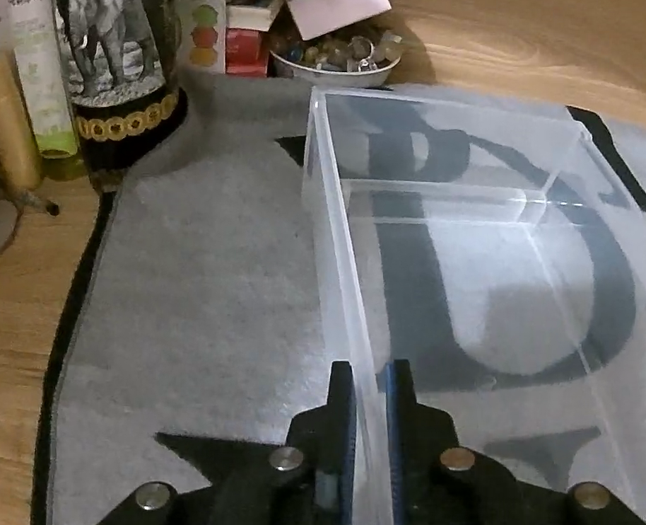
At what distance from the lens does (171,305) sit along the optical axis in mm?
205

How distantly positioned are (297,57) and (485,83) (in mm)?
222

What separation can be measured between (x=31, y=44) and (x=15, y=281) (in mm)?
141

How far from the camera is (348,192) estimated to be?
246mm

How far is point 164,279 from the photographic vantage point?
214 mm

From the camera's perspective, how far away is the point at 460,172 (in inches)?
9.51

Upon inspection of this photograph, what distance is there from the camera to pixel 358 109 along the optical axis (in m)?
0.20

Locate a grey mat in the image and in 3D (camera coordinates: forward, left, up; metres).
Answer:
[203,247], at (0.228, 0.065, 0.008)

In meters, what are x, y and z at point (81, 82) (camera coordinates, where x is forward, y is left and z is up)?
(0.191, 0.131, 0.094)

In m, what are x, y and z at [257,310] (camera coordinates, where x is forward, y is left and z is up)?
(0.208, 0.032, -0.023)

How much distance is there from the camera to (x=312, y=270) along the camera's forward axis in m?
0.23

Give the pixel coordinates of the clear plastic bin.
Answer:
(514, 233)

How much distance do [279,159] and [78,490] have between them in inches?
8.59

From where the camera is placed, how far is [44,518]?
13.4 centimetres

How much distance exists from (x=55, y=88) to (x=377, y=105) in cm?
20.0

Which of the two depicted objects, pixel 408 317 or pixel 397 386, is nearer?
pixel 397 386

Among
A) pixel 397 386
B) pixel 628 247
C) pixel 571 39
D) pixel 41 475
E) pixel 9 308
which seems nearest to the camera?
pixel 397 386

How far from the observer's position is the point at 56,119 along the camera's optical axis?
9.29 inches

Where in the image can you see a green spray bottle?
(33,20)

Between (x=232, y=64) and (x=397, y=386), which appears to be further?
(x=232, y=64)
